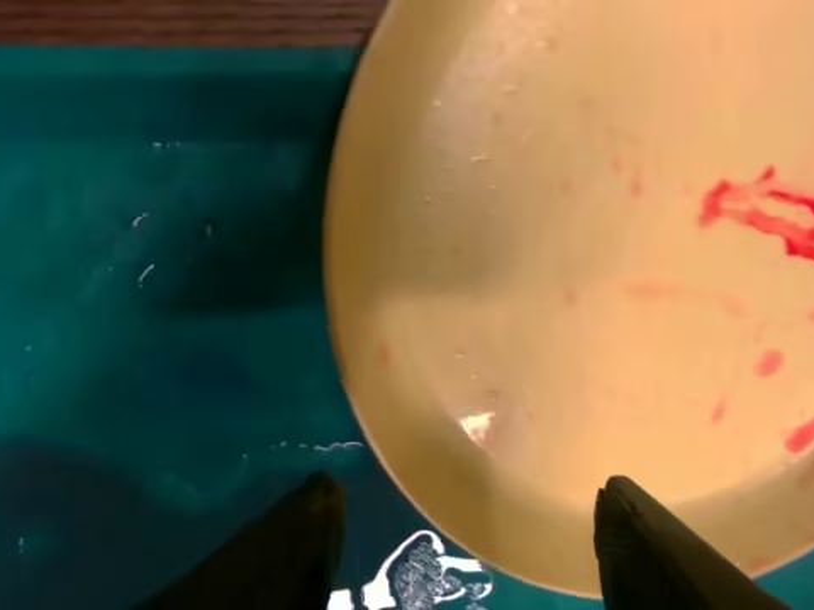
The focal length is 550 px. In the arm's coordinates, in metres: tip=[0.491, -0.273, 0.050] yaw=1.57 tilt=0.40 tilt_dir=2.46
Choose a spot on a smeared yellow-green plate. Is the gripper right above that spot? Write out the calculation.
Smeared yellow-green plate: at (638, 255)
Spot straight below the gripper: (429, 430)
Error right in the picture ≈ 0.053 m
Error up in the picture ≈ 0.040 m
Picture right, in the arm's axes = (cos(yaw), sin(yaw)) = (cos(1.57), sin(1.57)) = (0.001, 1.000)
Picture up, in the arm's axes = (-sin(yaw), cos(yaw)) = (-1.000, 0.001)
Move = error right × picture right + error up × picture up = 0.053 × (0.001, 1.000) + 0.040 × (-1.000, 0.001) = (-0.040, 0.053) m
New position = tip + move = (0.491, -0.273) + (-0.040, 0.053) = (0.451, -0.220) m
Length of the move = √((-0.040)² + 0.053²) = 0.066 m
Lined up (within 0.02 m)? 0.066 ≥ 0.02, so no
